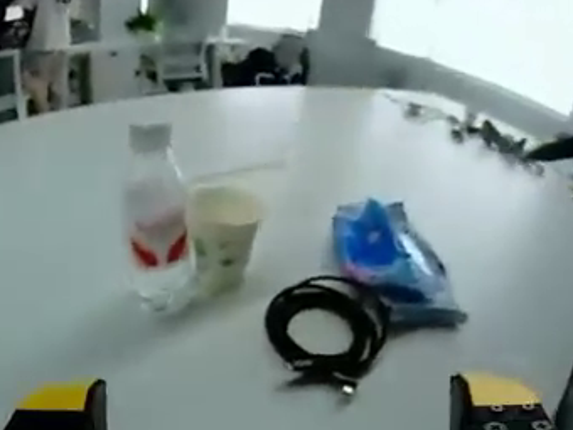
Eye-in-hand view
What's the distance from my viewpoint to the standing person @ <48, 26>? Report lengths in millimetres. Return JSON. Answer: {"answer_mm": 1747}
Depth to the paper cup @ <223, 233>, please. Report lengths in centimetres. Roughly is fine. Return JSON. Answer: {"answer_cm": 32}
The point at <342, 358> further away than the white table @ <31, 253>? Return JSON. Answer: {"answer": false}
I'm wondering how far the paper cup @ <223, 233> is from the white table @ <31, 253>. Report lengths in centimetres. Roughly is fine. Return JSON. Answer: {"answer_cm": 25}
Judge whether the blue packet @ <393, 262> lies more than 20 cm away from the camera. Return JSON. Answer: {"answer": true}
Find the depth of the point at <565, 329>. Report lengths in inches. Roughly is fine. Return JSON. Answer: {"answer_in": 14}
